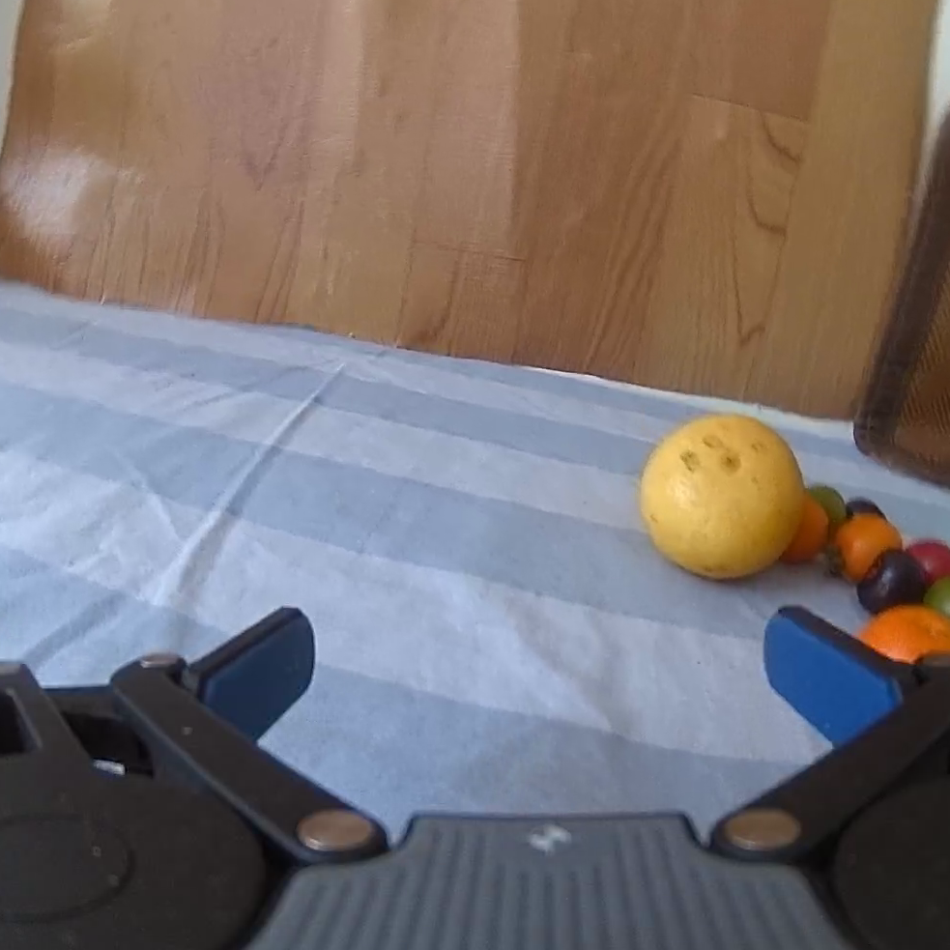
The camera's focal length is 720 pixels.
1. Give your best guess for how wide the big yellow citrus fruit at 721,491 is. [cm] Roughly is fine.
6 cm
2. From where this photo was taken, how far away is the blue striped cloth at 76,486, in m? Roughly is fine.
0.25 m
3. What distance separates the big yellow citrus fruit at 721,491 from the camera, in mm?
259 mm
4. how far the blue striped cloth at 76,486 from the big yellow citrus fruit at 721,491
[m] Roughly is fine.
0.25 m
